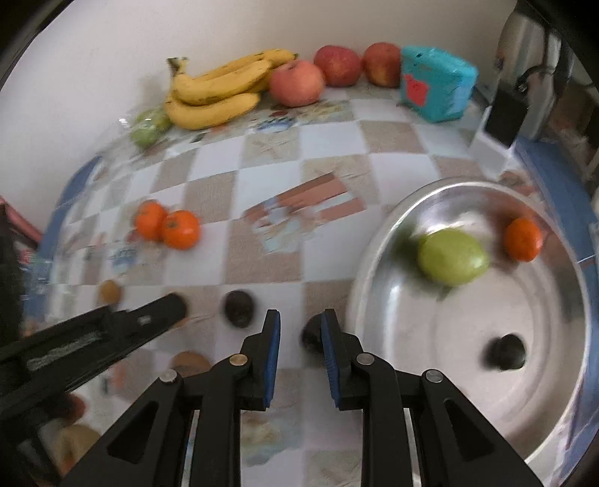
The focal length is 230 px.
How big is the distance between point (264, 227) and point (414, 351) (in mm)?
155

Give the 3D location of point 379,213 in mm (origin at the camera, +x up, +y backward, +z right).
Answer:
(37, -180, 68)

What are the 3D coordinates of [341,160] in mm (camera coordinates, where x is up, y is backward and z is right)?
(95, -208, 42)

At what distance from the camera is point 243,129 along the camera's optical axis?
0.843ft

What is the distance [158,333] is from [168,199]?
0.608 ft

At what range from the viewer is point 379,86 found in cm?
26.4

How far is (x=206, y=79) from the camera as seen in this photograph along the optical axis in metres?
0.246

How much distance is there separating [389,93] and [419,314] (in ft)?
0.992

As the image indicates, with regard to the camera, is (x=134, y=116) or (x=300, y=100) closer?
(x=300, y=100)

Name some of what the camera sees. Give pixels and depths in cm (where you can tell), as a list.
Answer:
- green fruit (453, 257): 12.5 cm
- dark fruit (505, 352)
- metal bowl (374, 262): 13.4 cm

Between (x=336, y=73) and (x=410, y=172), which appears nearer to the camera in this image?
(x=410, y=172)

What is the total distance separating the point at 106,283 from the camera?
7.30 inches

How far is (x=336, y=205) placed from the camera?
7.47 inches

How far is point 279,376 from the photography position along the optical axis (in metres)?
0.148

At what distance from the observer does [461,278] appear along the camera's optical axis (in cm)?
12.7

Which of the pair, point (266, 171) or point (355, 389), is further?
point (266, 171)

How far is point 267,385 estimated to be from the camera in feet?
0.235

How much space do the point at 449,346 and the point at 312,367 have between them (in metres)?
0.102
